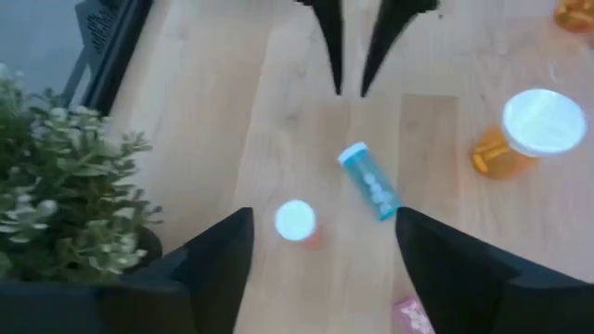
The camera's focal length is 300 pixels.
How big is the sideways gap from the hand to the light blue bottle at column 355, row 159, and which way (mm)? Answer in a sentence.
Measured left/right from the fingertips, the light blue bottle at column 355, row 159 sits 34 millimetres to the right.

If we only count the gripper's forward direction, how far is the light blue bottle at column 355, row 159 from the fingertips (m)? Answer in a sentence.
The light blue bottle at column 355, row 159 lies ahead of the gripper tips, along the gripper axis, by 0.132 metres.

